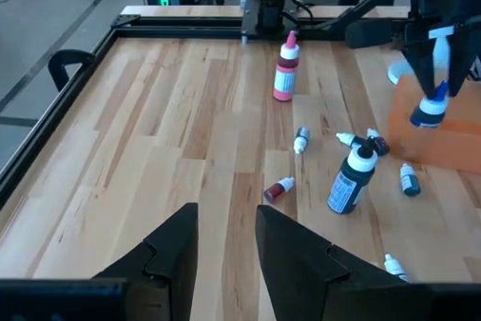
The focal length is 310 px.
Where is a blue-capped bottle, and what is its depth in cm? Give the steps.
Position in the image: (429, 112)
Opposite edges: (423, 98), (444, 114)
Apparent size = √((444 - 423)² + (114 - 98)²) = 26 px
Actual size ≈ 3.0 cm
Depth = focal length × actual size / apparent size = 310 × 3.0 / 26 = 35.8 cm
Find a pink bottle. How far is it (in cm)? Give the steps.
Position in the image: (288, 63)
Opposite edges: (281, 101), (293, 30)
Apparent size = √((293 - 281)² + (101 - 30)²) = 72 px
Actual size ≈ 11.4 cm
Depth = focal length × actual size / apparent size = 310 × 11.4 / 72 = 49.1 cm
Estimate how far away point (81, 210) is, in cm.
41.8
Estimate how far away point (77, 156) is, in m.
0.49
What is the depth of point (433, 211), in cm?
38.2
